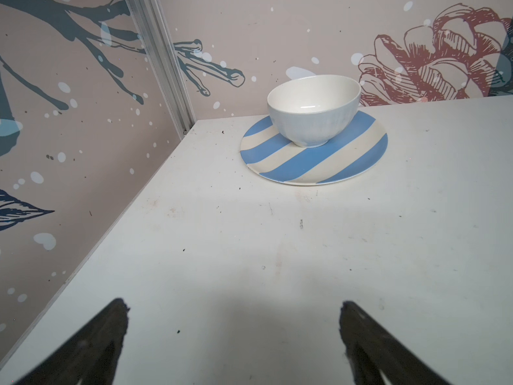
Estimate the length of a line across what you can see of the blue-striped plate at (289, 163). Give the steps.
Actual span ≈ 19.3 cm
Opposite edges: (240, 153), (387, 145)
Apparent span = √((387 − 240)² + (153 − 145)²) = 147 px
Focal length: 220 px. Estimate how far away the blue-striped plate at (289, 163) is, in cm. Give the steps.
Depth = focal length × actual span / apparent span = 220 × 19.3 / 147 = 28.9 cm
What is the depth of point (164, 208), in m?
0.294
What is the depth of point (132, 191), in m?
0.404
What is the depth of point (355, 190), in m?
0.246
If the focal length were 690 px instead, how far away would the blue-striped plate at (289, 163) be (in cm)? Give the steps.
Depth = focal length × actual span / apparent span = 690 × 19.3 / 147 = 90.6 cm
